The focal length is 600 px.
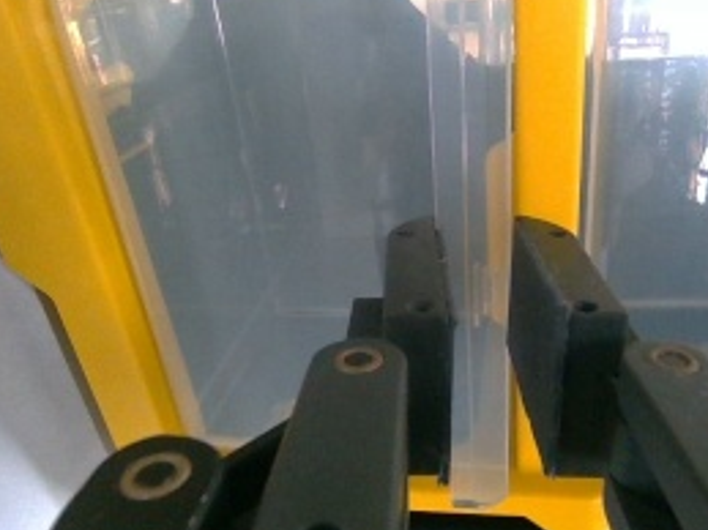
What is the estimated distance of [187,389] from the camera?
130 mm

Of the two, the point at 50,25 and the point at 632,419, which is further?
the point at 50,25

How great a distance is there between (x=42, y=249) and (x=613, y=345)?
9.3 centimetres

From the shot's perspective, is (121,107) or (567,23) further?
(121,107)

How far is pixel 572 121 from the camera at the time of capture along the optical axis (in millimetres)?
78

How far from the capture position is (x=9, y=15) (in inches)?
3.47

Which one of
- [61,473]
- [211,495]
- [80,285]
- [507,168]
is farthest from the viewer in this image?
[61,473]

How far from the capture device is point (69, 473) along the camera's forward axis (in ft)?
0.507

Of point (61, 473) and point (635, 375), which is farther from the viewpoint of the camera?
point (61, 473)

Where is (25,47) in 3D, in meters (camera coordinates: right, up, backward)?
(-0.047, 0.032, -0.090)

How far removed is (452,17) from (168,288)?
0.231ft

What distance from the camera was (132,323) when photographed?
0.116 m

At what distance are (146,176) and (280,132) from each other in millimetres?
25

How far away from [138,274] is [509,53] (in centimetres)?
7.6

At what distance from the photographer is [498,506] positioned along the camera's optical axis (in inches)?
4.48

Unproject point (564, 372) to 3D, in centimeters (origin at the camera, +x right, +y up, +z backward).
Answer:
(2.6, -1.3, -7.2)

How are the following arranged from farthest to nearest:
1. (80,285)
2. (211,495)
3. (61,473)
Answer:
(61,473) > (80,285) > (211,495)

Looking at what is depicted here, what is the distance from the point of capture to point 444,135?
0.263 ft

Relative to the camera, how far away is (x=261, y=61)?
8.7 cm

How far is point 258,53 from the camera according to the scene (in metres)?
0.086

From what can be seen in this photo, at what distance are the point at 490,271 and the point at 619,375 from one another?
0.082 feet

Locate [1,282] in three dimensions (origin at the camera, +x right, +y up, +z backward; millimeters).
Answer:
(-75, -4, -136)
